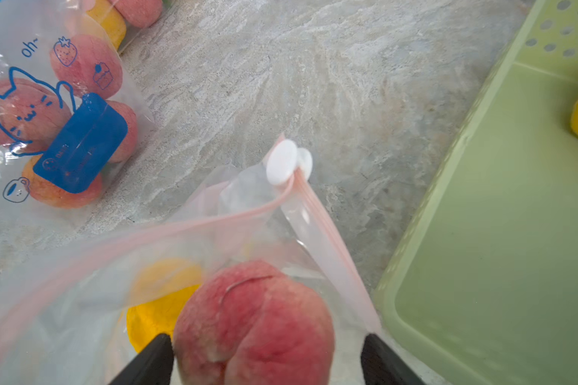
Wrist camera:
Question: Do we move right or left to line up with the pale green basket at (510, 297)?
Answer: right

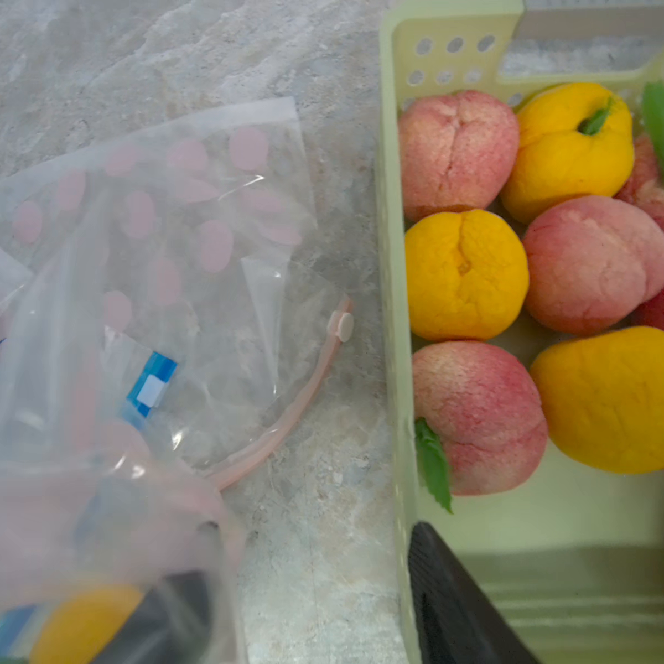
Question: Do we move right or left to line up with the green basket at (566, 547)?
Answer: right

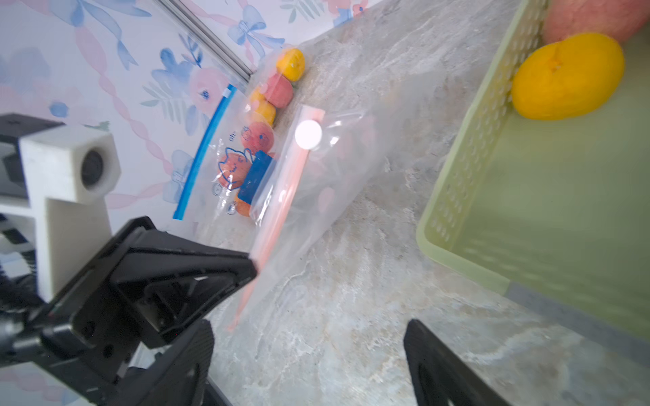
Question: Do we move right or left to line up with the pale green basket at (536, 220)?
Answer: right

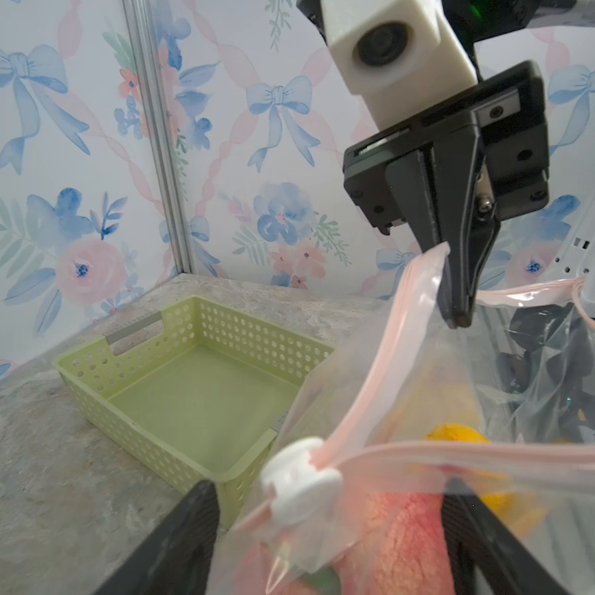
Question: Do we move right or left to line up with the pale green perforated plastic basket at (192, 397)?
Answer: left

